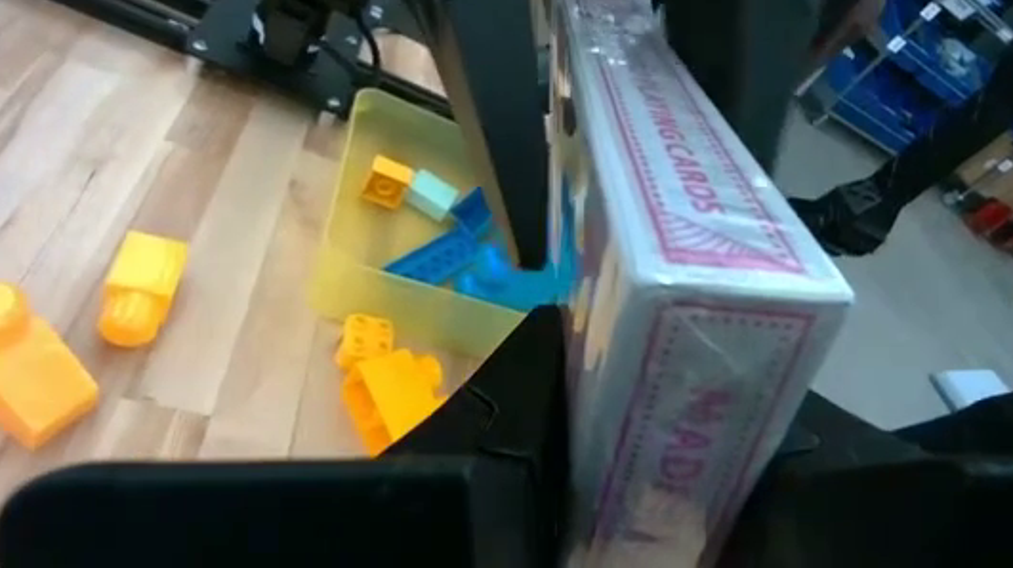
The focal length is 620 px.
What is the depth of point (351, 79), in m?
0.55
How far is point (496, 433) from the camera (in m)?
0.06
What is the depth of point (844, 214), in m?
0.68
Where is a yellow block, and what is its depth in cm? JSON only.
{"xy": [147, 263], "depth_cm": 33.5}
